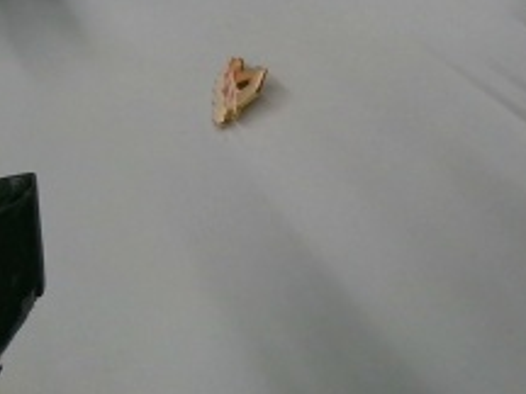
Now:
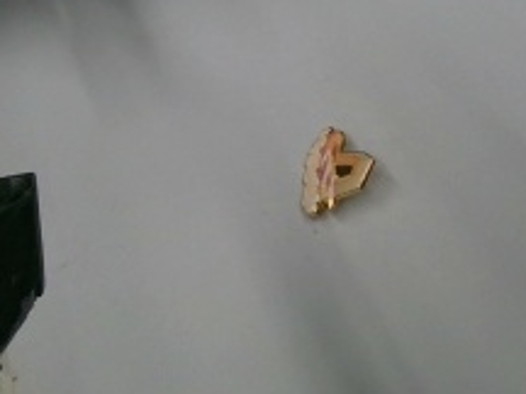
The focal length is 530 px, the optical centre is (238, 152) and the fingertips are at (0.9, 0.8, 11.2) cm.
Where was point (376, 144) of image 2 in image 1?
[268, 62]
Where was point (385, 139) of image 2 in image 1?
[277, 61]
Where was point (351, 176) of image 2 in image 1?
[249, 86]
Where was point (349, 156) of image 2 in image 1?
[246, 73]
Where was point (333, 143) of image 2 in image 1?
[234, 67]
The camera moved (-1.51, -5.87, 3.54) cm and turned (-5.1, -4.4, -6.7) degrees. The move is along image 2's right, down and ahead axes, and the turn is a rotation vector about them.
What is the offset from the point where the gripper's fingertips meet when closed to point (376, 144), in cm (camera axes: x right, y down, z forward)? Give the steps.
Same point in image 1: (268, 62)
Lens distortion: small
With the camera's turn undone = (268, 62) rotated by (5.1, 4.4, 6.7) degrees = (323, 18)
Shift in y = 18 - 144 = -126 px
Pixels from centre = 18 - 152 = -134 px
Depth = (focal length × move down - pixels from centre × move ahead) / shift = (530 × (-5.87) - (-134) × 3.54) / (-126) = (-3111.1 - (-474.36)) / (-126) = -2636.74 / (-126) = 20.9 cm
Right of the camera = (x - centre x) × depth / focal length = (376 - 238) × 20.9 / 530 = 5.4 cm
Down from the camera = (y - centre y) × depth / focal length = (144 - 152) × 20.9 / 530 = -0.3 cm
From the fingertips = (right, down, depth) - fingertips = (5.4, -0.3, 20.9) - (0.9, 0.8, 11.2) = (4.5, -1.1, 9.7) cm
Between the fingers? no
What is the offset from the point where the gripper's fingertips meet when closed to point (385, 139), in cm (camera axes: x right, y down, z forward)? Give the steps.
Same point in image 1: (277, 61)
Lens distortion: small
With the camera's turn undone = (277, 61) rotated by (5.1, 4.4, 6.7) degrees = (333, 18)
Shift in y = 18 - 139 = -121 px
Pixels from centre = 18 - 152 = -134 px
Depth = (focal length × move down - pixels from centre × move ahead) / shift = (530 × (-5.87) - (-134) × 3.54) / (-121) = (-3111.1 - (-474.36)) / (-121) = -2636.74 / (-121) = 21.8 cm
Right of the camera = (x - centre x) × depth / focal length = (385 - 238) × 21.8 / 530 = 6.0 cm
Down from the camera = (y - centre y) × depth / focal length = (139 - 152) × 21.8 / 530 = -0.5 cm
From the fingertips = (right, down, depth) - fingertips = (6.0, -0.5, 21.8) - (0.9, 0.8, 11.2) = (5.1, -1.3, 10.6) cm
Between the fingers? no
